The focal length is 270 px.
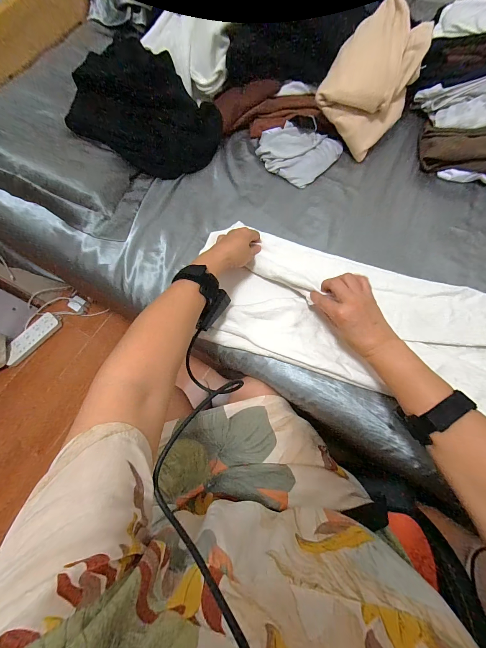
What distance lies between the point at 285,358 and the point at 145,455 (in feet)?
0.864

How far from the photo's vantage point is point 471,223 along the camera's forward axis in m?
0.536

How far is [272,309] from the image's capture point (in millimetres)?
463

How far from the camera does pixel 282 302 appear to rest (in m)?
0.467

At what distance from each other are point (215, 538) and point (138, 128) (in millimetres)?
751

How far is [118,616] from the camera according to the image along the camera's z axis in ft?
0.512

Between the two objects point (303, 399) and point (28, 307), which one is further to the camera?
point (28, 307)

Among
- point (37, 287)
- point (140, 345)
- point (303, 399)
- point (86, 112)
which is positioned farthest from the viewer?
point (37, 287)

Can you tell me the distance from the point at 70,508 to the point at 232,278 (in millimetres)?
401

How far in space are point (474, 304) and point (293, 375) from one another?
0.329 metres

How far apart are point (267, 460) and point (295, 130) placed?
2.112 ft

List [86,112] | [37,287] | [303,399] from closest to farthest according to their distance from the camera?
[303,399] → [86,112] → [37,287]

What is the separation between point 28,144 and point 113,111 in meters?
0.186

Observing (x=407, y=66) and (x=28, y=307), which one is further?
(x=28, y=307)

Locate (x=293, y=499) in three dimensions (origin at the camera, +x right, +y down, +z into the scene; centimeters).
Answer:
(7.2, 24.9, 38.5)

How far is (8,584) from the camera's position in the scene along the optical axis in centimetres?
14.3

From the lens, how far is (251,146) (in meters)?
0.624

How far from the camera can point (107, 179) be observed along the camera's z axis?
0.568 metres

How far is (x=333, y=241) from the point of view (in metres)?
0.528

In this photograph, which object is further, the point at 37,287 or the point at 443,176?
the point at 37,287

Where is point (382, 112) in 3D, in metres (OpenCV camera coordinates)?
(0.277, -0.422, 0.541)

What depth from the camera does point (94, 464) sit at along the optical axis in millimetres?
199

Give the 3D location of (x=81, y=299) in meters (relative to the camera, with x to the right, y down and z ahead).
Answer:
(-0.653, -0.101, 1.099)
